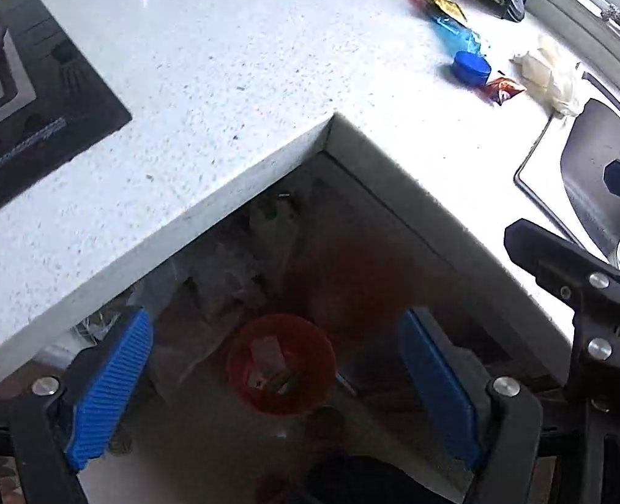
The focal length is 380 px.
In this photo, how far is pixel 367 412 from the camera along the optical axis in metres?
0.908

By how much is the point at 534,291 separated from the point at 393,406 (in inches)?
23.58

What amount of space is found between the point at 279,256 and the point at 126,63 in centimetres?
41.0

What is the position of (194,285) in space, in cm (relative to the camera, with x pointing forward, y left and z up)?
(77.5, 24.6, -7.6)

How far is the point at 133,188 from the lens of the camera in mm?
233

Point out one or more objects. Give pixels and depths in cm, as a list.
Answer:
- cap (470, 68): 32.1 cm

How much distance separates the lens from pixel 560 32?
47.8cm

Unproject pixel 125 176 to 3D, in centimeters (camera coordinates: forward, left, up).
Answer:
(23.6, 12.9, 5.1)

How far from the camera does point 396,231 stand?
1.114 ft

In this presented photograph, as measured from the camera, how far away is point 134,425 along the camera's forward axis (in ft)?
2.654

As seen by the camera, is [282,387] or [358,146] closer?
[358,146]

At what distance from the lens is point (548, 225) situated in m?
0.281

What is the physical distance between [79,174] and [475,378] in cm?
26.9

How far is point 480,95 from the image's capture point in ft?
1.105

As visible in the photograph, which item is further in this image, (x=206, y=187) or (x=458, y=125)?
(x=458, y=125)

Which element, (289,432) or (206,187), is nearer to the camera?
(206,187)

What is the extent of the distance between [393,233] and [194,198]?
0.622 ft

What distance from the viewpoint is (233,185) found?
25.8 cm
